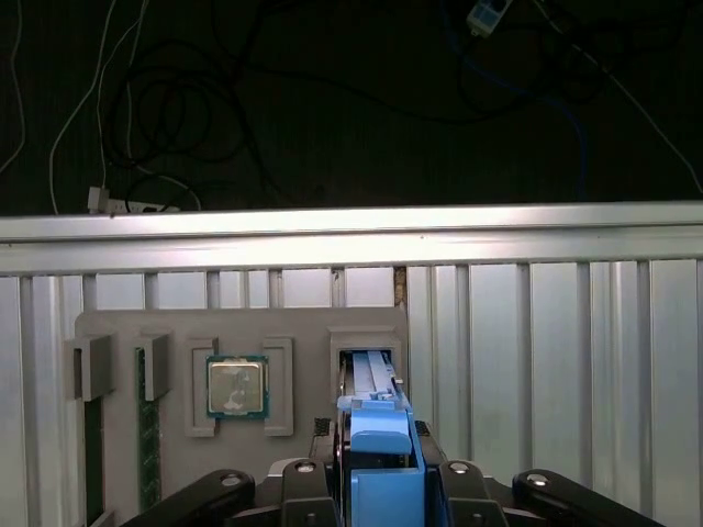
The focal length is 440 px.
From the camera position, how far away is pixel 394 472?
118 mm

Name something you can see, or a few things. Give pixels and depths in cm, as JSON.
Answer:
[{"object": "grey holder tray", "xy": [308, 329], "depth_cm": 26.9}, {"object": "disk", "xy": [371, 384], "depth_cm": 18.0}, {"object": "bench", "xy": [549, 352], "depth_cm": 28.2}]

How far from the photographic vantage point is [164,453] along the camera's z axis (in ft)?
0.880

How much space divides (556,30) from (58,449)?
131.7 cm

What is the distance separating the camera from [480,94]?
1.107 m

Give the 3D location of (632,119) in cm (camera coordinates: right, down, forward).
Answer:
(73.1, -39.2, 111.9)

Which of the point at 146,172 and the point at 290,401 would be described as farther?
the point at 146,172

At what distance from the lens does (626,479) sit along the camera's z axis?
28.4 cm

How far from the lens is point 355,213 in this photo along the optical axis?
27.8 centimetres

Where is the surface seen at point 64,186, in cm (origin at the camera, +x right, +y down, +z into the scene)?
(-73.4, -21.3, 109.9)

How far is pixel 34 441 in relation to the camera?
0.276 m

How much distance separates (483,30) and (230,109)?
0.677 meters

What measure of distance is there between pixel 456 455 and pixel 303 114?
98.1 centimetres

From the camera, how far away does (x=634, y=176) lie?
44.20 inches

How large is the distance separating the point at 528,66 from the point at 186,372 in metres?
1.171

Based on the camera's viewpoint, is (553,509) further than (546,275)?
No

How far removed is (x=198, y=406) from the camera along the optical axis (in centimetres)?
26.1

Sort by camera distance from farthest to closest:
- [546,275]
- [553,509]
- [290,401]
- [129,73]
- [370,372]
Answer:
1. [129,73]
2. [546,275]
3. [290,401]
4. [370,372]
5. [553,509]
